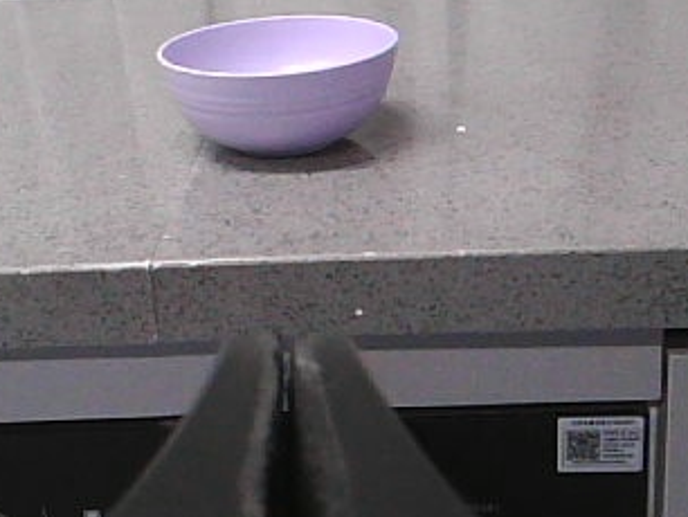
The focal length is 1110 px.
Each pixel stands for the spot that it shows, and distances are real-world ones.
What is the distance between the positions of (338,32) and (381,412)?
0.568 metres

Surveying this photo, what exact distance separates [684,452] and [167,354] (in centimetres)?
24.2

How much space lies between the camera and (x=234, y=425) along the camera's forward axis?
96 mm

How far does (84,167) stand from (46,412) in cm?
14.0

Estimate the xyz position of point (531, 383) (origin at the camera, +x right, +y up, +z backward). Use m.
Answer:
(0.085, -0.057, -0.527)

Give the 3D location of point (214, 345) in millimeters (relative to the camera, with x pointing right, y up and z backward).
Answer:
(-59, -39, -510)

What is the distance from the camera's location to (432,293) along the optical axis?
1.598 feet

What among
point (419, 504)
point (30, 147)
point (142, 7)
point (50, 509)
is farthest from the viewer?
point (142, 7)

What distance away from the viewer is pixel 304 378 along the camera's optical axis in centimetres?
10.7

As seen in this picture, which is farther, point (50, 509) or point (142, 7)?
point (142, 7)

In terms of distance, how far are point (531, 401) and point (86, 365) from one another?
206mm

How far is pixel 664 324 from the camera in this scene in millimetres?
493

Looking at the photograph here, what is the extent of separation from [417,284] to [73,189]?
0.655ft

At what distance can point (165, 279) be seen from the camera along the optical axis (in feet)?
1.597

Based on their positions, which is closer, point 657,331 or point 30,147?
point 657,331

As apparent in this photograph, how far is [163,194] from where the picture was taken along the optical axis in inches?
22.05

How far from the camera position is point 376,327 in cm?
49.5

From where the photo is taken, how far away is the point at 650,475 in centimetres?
54.8

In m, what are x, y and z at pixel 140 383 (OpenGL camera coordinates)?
(-0.095, -0.058, -0.525)

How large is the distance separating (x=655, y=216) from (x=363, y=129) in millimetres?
189

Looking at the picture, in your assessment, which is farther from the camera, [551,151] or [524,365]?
[551,151]

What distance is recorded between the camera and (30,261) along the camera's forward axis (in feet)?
1.617

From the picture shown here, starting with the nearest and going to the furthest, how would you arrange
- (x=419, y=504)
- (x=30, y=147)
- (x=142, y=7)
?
(x=419, y=504) → (x=30, y=147) → (x=142, y=7)
